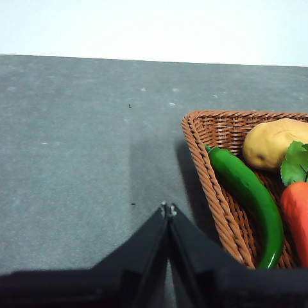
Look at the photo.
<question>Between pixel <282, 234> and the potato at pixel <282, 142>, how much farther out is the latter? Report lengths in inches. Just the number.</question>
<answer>2.8</answer>
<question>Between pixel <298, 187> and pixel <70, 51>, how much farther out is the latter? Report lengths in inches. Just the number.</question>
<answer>17.8</answer>
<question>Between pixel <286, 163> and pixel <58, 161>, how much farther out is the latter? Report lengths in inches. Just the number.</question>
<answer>3.0</answer>
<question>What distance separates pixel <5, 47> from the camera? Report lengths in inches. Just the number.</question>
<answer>27.3</answer>
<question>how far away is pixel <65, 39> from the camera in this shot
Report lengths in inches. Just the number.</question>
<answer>27.6</answer>
